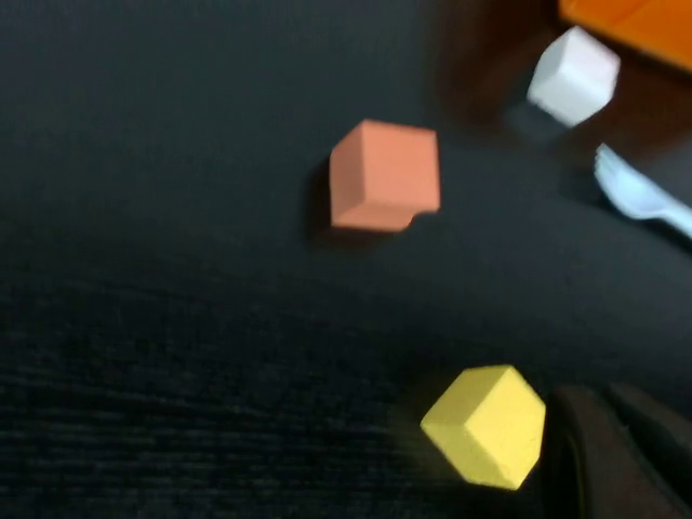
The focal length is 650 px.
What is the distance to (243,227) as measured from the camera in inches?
11.34

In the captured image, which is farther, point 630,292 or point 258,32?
point 630,292

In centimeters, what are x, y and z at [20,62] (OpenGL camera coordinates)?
(-13.1, 8.4, -26.7)

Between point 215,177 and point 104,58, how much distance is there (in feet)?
0.224

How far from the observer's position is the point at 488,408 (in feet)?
0.886

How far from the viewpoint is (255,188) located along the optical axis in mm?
296

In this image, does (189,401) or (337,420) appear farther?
(337,420)

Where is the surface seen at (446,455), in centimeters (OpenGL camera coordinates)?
(4.8, -8.6, -30.1)

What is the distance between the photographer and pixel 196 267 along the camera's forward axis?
0.275 m

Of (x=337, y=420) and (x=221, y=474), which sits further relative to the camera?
(x=337, y=420)

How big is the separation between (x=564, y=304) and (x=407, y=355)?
10.4 cm

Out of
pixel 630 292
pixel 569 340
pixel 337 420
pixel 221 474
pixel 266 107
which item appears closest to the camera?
pixel 221 474

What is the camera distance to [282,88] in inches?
12.41

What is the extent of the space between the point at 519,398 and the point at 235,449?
0.120 m

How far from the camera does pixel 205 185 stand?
28.6cm

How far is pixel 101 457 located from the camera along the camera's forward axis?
9.53 inches

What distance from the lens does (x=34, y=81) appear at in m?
0.268

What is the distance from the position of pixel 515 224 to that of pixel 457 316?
0.220ft

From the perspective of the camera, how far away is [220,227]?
0.930 feet

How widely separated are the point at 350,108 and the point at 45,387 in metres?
0.189

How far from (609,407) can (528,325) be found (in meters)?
0.243

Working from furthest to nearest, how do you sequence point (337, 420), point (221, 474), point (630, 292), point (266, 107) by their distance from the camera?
1. point (630, 292)
2. point (266, 107)
3. point (337, 420)
4. point (221, 474)

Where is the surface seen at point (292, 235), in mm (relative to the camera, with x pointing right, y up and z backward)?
(-23, 15, -297)
